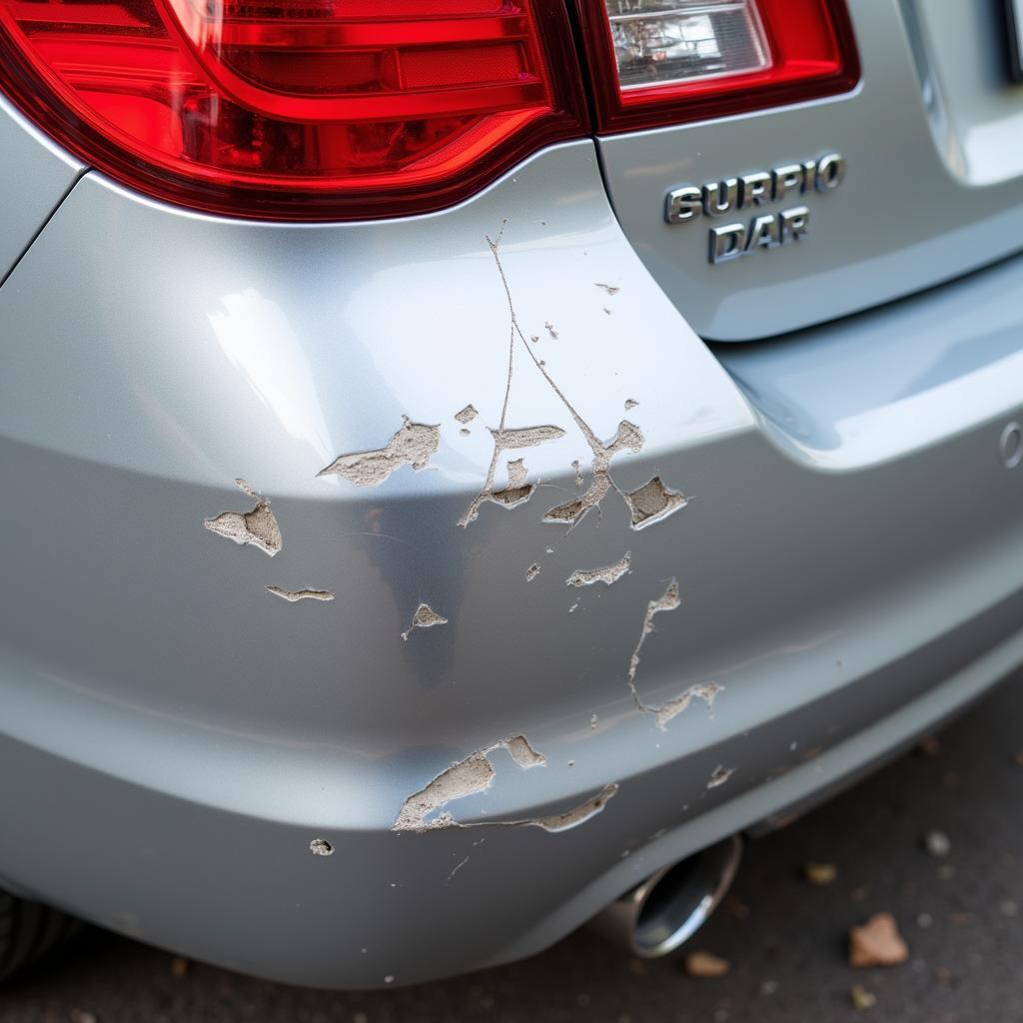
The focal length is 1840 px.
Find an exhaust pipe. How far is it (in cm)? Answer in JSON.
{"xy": [671, 901], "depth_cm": 130.0}
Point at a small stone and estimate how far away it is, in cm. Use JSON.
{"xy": [877, 943], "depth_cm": 156.3}
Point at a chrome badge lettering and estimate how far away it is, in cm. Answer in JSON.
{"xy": [754, 202], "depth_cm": 114.5}
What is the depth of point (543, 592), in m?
1.037
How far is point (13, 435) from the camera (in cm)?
104.2
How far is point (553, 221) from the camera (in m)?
1.059
